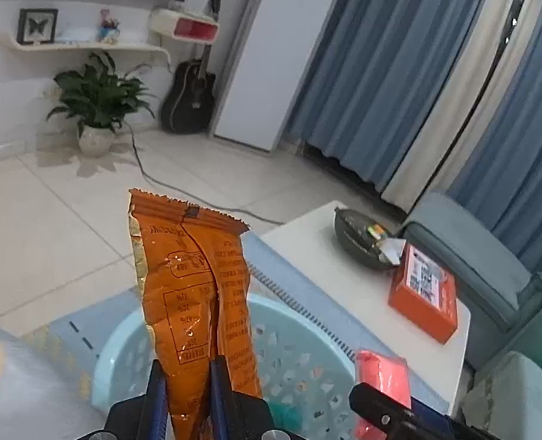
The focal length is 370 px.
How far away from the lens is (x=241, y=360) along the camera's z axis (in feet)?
0.433

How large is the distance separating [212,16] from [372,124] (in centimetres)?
130.1

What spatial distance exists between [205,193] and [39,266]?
984 mm

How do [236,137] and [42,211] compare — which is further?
[236,137]

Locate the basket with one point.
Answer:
(120, 357)

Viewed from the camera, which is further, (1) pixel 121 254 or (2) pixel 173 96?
(2) pixel 173 96

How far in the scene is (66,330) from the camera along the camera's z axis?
50.8 centimetres

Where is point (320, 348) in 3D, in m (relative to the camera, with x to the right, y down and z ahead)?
(0.056, 0.135, 0.378)

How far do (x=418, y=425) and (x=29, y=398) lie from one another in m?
0.180

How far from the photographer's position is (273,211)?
2.038 m

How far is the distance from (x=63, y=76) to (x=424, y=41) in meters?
2.221

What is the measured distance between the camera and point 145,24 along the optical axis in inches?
70.61

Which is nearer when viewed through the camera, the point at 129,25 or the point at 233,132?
the point at 129,25

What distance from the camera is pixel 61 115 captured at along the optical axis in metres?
1.635

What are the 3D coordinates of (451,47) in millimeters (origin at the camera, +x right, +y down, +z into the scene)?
(1264, -1187, 2087)

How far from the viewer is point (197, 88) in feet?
7.723

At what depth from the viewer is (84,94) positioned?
5.012ft

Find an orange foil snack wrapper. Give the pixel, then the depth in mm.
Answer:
[191,296], 119 mm

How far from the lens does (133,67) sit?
1.882m
